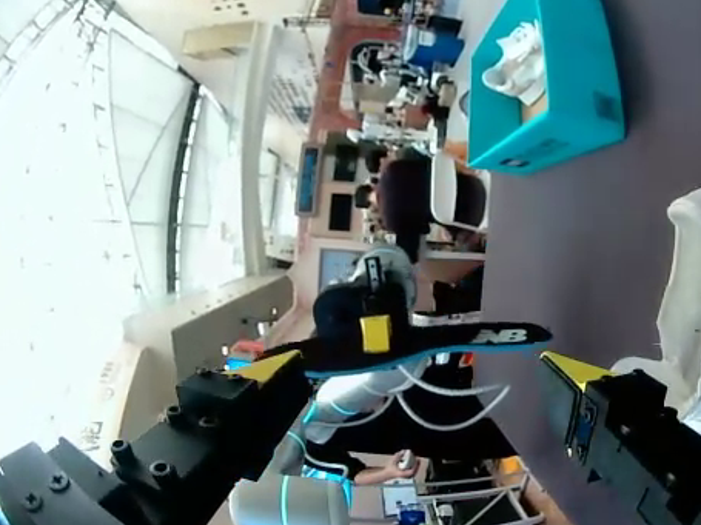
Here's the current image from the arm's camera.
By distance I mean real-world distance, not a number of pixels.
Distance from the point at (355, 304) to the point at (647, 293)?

Around 14.4 inches

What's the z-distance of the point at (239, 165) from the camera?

Around 269.4 inches

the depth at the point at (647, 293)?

Around 10.8 inches

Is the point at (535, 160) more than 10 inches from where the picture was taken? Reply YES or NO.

YES

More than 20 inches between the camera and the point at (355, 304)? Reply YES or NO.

NO

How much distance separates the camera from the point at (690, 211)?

Around 5.2 inches

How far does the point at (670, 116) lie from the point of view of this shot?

Around 8.3 inches

